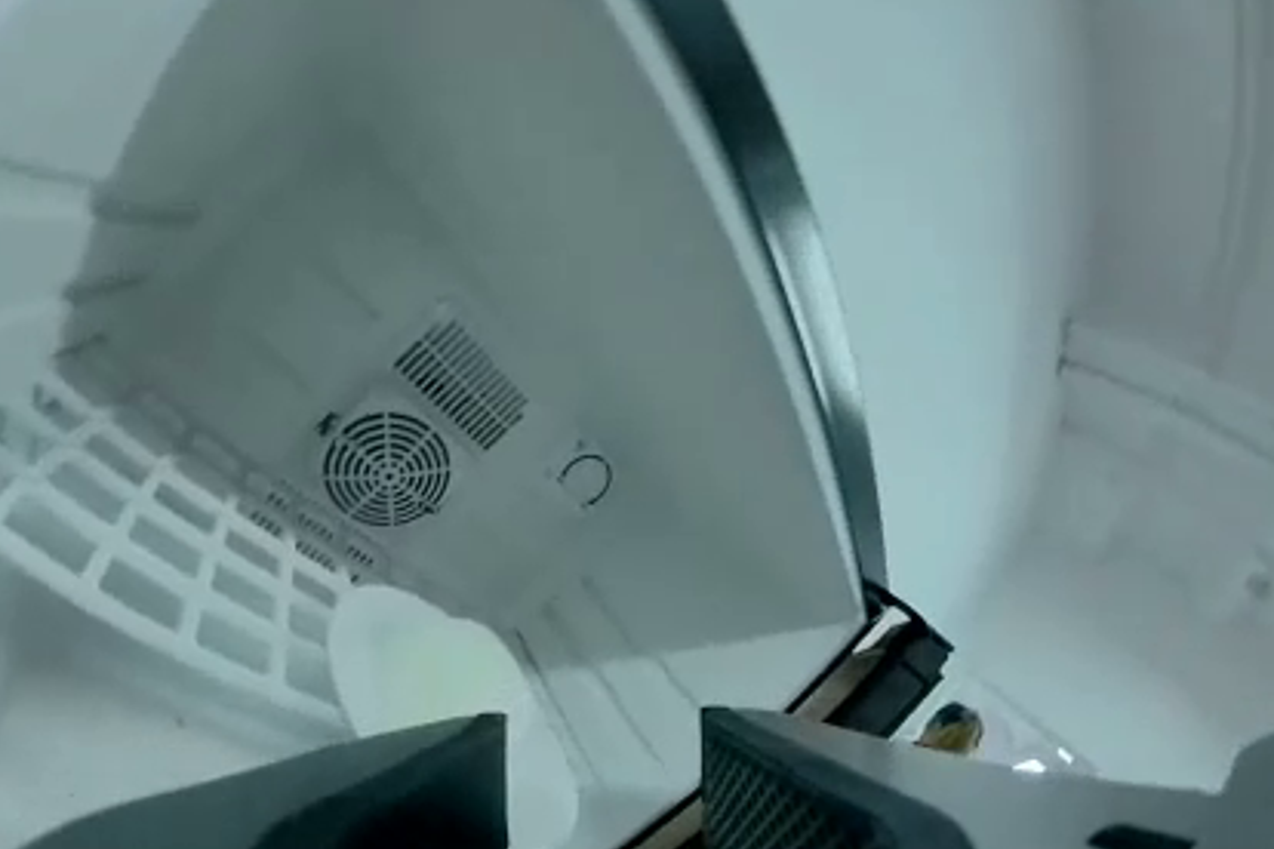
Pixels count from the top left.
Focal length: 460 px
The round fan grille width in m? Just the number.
0.08
